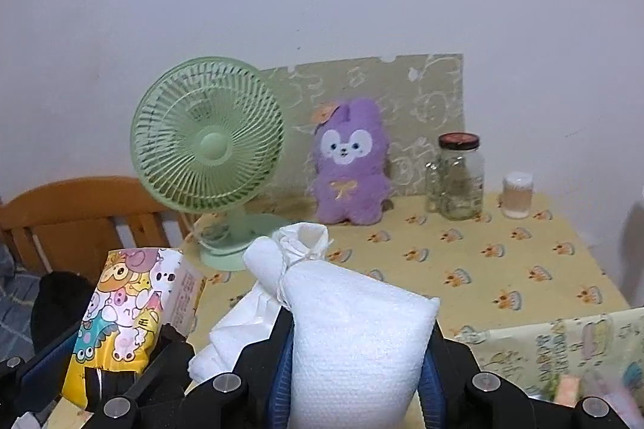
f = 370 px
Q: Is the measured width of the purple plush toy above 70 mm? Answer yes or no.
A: Yes
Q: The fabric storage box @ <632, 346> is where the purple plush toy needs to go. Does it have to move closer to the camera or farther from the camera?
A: Closer
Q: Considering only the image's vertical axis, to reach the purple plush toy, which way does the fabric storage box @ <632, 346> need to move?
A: Up
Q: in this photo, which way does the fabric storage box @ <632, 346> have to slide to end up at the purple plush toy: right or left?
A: Left
